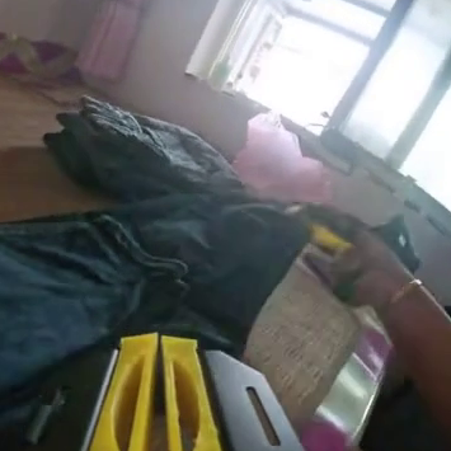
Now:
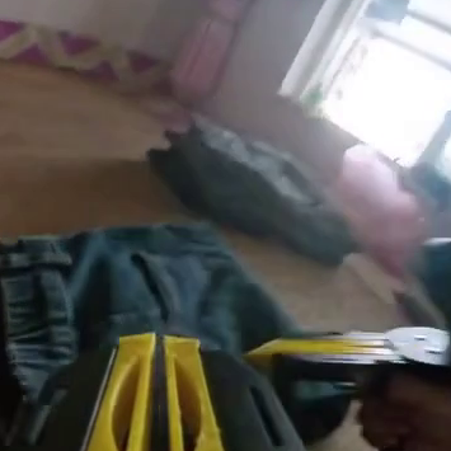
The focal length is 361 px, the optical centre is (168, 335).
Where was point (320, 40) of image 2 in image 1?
[226, 17]
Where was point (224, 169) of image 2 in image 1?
[112, 144]
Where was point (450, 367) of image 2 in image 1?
moved
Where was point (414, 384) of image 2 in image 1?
moved
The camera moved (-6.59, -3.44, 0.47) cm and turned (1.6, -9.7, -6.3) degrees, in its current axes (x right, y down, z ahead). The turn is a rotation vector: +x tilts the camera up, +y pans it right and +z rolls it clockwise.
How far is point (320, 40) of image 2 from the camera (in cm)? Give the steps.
In image 1: (226, 17)
Lens distortion: too large to triangulate
Depth by eye ~ 134.5 cm
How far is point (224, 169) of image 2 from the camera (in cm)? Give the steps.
In image 1: (112, 144)
Lens distortion: too large to triangulate
Depth by eye ~ 64.8 cm
